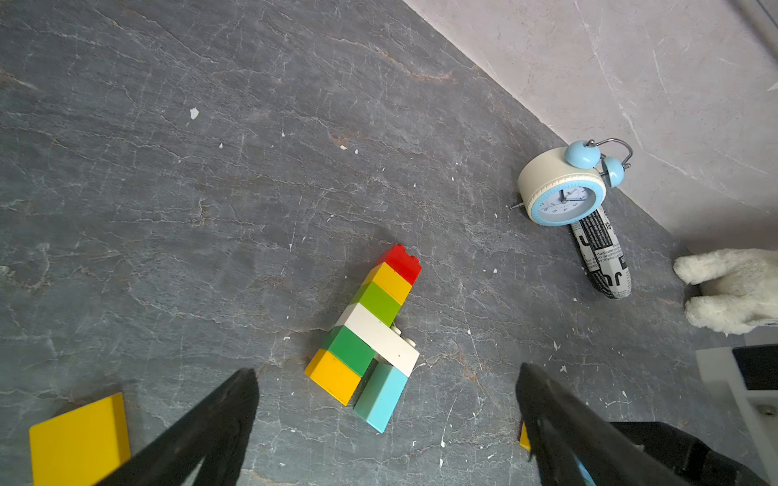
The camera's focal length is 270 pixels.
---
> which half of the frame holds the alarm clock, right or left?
right
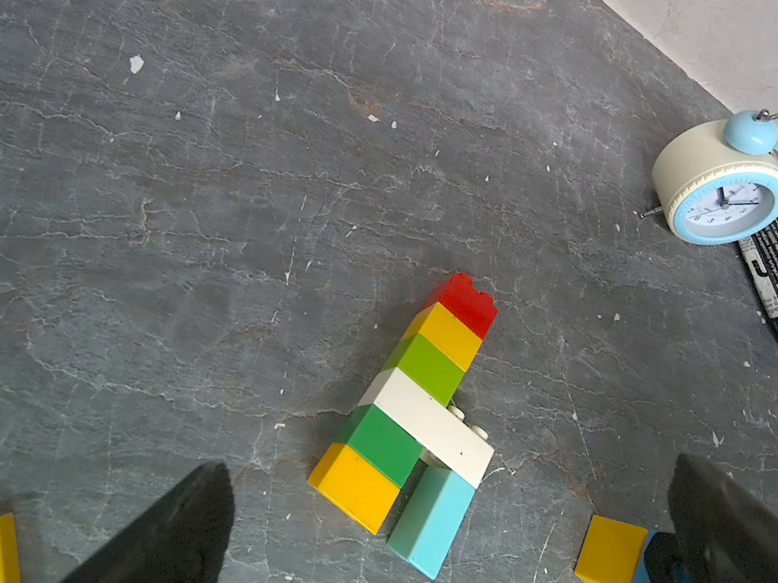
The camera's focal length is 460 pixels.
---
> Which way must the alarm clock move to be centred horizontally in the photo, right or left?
left
